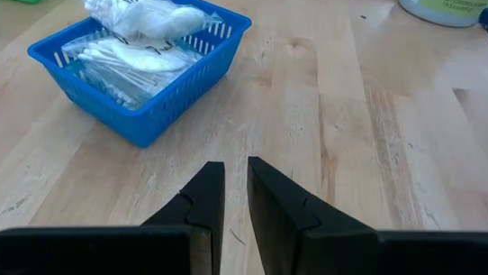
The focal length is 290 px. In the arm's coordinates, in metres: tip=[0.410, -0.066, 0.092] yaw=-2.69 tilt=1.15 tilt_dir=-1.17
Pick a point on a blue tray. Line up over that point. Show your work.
Blue tray: pixel (137, 68)
Going straight down, the gripper lands at: (208, 258)
Error right in the picture ≈ -0.056 m
Error up in the picture ≈ 0.111 m
Picture right, in the arm's axes = (cos(yaw), sin(yaw)) = (cos(-2.69), sin(-2.69)) = (-0.900, -0.436)
Picture up, in the arm's axes = (-sin(yaw), cos(yaw)) = (0.436, -0.900)
Move = error right × picture right + error up × picture up = -0.056 × (-0.900, -0.436) + 0.111 × (0.436, -0.900) = (0.099, -0.075) m
Goal = tip + move = (0.410, -0.066) + (0.099, -0.075) = (0.509, -0.141) m
Distance to move = √(0.099² + (-0.075)²) = 0.124 m
Lined up already (within 0.02 m)? 0.124 ≥ 0.02, so no
